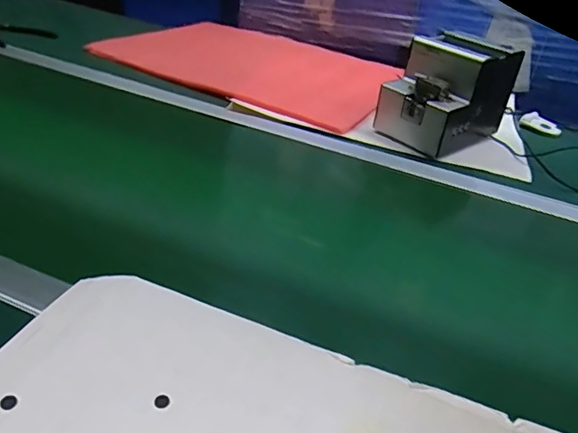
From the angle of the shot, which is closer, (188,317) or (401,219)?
(188,317)

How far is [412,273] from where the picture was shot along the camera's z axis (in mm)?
1262

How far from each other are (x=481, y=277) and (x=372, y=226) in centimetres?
29.7

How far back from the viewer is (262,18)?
1.154 meters

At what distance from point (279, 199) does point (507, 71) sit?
0.612 m

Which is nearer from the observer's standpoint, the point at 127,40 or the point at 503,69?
the point at 503,69

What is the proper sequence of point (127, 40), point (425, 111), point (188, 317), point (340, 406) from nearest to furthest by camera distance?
point (340, 406) → point (188, 317) → point (425, 111) → point (127, 40)

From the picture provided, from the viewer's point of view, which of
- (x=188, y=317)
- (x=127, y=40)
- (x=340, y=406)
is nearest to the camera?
(x=340, y=406)

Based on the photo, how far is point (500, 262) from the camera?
1.226 metres

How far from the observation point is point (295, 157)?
119.3cm

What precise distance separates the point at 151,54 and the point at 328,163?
455 millimetres

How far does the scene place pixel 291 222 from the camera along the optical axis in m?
1.247

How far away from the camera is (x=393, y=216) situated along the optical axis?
48.63 inches

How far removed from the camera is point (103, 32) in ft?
3.386

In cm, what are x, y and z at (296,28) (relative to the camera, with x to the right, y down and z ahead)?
(1.8, -42.7, 114.2)

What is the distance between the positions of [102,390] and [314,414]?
0.504ft

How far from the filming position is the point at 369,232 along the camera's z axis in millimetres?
1248

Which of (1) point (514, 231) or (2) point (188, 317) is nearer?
(2) point (188, 317)

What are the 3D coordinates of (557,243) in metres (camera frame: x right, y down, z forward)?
(0.626, 0.062, 1.181)

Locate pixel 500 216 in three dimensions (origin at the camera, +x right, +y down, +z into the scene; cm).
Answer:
(50.1, -0.1, 119.9)

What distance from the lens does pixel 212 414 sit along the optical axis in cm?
35.6

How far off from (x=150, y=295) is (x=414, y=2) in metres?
0.892

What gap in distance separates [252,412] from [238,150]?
96.2cm
